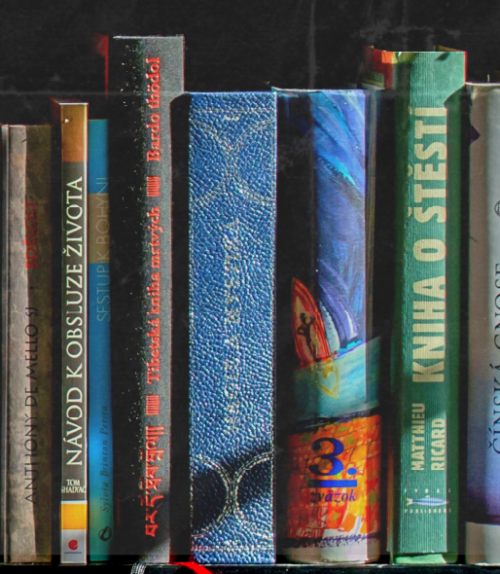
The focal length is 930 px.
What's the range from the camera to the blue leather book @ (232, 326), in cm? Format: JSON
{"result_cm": 40.2}
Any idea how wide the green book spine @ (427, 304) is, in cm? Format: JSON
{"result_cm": 2.7}
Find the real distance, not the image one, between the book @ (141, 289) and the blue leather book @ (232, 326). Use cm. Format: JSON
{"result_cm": 4.3}
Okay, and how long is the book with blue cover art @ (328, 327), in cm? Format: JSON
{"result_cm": 20.4}
